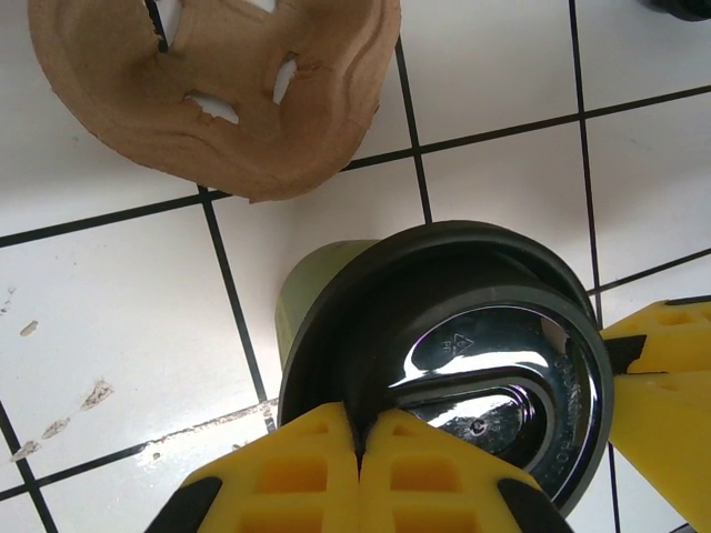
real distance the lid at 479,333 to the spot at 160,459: 6.7 inches
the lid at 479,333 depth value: 3.7 inches
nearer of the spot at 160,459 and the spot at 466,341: The spot at 466,341
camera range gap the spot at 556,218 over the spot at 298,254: 1.5 inches
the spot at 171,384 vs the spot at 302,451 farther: The spot at 171,384
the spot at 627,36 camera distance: 9.2 inches
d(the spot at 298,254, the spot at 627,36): 8.3 inches
